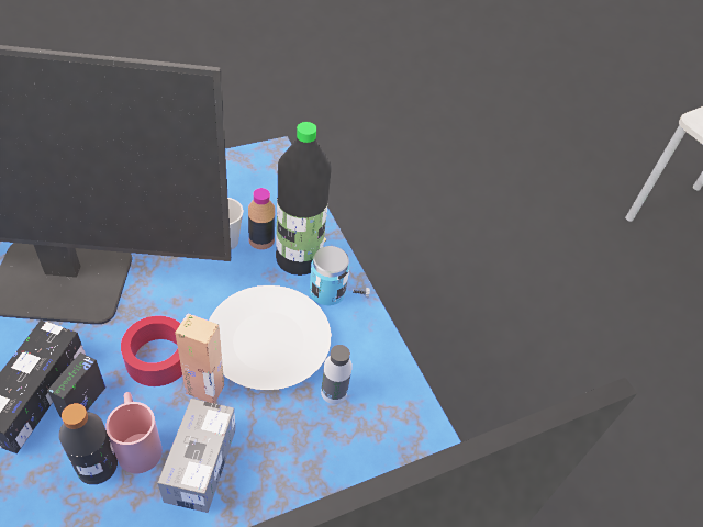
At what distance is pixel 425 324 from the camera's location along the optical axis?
2.141 metres

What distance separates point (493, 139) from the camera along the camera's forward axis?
108.70 inches

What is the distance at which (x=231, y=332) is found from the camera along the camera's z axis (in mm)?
1174

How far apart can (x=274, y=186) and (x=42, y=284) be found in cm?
48.3

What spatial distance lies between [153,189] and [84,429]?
357 mm

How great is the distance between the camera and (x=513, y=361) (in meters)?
2.083

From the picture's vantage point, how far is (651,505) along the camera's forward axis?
1831mm

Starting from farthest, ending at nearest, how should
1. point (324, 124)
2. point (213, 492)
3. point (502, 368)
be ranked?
point (324, 124)
point (502, 368)
point (213, 492)

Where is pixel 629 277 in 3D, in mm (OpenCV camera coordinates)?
(955, 47, 2353)

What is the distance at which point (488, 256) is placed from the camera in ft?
7.714

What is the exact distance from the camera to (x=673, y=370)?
2.121m

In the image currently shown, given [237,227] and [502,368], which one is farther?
[502,368]

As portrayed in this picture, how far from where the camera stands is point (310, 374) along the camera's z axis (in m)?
1.117

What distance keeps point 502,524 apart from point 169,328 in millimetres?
595

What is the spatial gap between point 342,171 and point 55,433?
1682 mm

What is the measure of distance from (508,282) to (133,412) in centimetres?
154.7

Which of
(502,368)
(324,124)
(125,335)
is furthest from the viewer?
(324,124)

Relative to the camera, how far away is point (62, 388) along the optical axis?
0.992 m

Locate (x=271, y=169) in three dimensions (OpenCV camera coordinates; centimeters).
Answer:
(-16.9, -19.9, 145.2)

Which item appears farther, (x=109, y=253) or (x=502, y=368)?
(x=502, y=368)

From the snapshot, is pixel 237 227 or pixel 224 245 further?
pixel 237 227

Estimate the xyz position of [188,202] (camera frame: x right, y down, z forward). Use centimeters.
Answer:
(-24.8, -9.3, 104.5)

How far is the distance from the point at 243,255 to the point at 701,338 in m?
1.638
